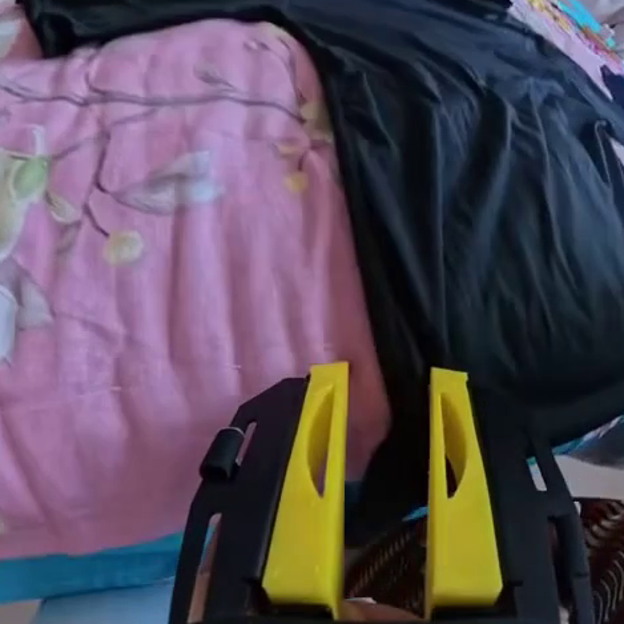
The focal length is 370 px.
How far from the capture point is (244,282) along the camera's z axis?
7.07 inches

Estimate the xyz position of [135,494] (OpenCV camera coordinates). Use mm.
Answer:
(-82, 76, 146)

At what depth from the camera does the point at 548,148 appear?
31.6cm

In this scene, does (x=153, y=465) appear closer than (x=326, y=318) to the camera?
Yes

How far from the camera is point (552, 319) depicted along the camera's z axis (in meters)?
0.229

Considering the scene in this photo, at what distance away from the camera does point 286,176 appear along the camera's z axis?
209 mm

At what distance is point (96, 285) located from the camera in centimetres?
15.8

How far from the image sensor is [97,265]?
0.161 metres

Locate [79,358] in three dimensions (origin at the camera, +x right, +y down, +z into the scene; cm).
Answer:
(-10.1, 1.6, 14.7)

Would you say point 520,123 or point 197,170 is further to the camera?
point 520,123

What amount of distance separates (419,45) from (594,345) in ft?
1.043

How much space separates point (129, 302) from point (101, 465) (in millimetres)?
71

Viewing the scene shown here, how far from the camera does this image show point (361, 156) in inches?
8.60

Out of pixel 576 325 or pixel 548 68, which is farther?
pixel 548 68

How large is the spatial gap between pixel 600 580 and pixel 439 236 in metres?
0.380

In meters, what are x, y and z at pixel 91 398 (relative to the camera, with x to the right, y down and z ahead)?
(-0.096, 0.033, 0.145)

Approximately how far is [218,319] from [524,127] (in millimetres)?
337

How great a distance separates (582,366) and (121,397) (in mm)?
296

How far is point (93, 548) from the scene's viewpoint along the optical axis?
0.452ft

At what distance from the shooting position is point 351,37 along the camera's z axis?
0.898 feet

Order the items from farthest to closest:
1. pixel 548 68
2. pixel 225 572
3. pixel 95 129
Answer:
1. pixel 548 68
2. pixel 95 129
3. pixel 225 572

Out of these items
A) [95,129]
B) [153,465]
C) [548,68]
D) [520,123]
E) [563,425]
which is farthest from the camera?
[548,68]

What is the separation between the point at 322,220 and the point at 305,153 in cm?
4.9
